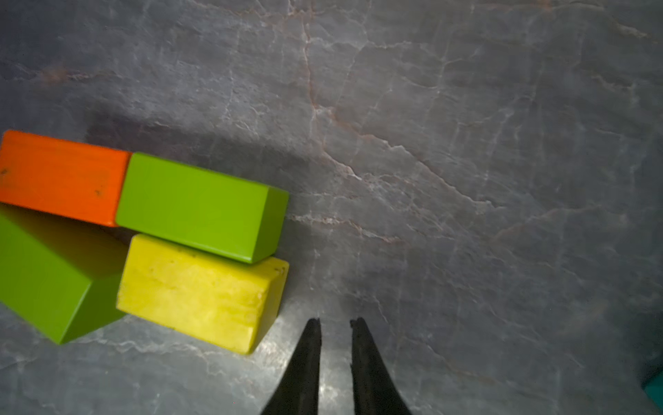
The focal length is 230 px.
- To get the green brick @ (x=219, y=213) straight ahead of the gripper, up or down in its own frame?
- up
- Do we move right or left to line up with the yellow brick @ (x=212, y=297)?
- left
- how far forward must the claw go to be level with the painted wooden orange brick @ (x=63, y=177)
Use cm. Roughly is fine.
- ~3 centimetres
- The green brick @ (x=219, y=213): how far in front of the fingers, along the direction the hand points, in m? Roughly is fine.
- ~0.02 metres
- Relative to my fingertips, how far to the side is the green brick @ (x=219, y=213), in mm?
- left by 45 millimetres
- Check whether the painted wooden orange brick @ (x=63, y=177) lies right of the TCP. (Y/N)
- N
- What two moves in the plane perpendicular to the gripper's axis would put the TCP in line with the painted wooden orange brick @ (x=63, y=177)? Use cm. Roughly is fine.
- left by 12 centimetres; up by 5 centimetres
